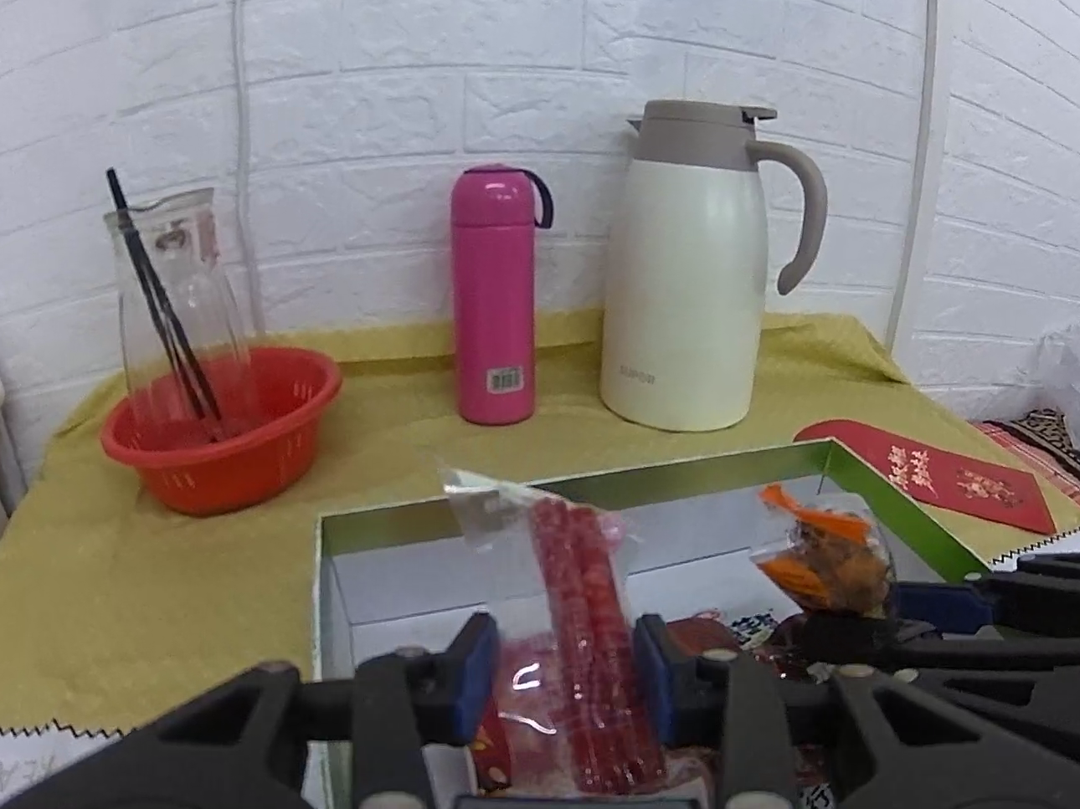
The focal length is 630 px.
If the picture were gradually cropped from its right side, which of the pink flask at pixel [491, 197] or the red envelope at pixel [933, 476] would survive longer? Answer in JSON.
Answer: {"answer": "the pink flask"}
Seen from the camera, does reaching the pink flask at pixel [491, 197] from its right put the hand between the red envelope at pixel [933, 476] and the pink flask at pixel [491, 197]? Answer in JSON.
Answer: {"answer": "yes"}
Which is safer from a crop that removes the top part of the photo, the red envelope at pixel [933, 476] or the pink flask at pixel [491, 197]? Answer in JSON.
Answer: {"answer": "the red envelope"}
